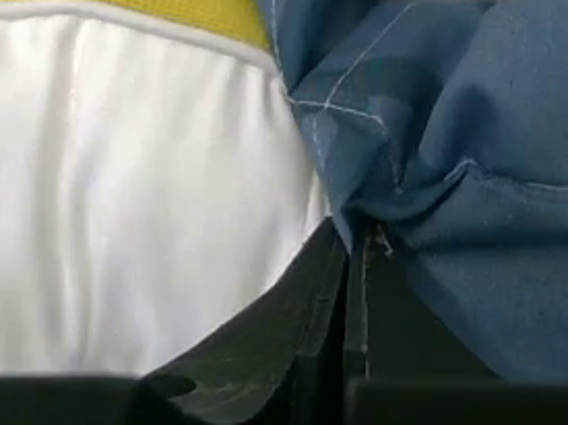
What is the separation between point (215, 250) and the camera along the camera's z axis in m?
0.178

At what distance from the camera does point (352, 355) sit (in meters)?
0.086

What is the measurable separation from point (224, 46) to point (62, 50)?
36 mm

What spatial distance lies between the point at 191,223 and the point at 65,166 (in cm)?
3.2

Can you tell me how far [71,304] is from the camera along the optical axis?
18.8 centimetres

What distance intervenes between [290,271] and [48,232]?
89 millimetres

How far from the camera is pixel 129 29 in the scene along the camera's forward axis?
0.181 metres

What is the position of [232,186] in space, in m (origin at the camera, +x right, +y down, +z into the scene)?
(-0.011, -0.006, 0.177)

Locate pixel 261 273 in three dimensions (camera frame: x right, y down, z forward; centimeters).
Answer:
(-0.4, 1.3, 17.7)

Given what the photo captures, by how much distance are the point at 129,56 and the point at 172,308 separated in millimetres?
56

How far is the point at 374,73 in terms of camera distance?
0.551 feet

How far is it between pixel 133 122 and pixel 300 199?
0.040 meters

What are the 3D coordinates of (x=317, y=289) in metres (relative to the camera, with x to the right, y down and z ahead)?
(0.004, 0.010, 0.107)

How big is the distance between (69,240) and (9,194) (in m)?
0.016

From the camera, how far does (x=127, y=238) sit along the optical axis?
0.598ft

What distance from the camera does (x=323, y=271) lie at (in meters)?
0.115

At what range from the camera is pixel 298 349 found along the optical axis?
88mm

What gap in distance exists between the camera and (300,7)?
0.546 ft
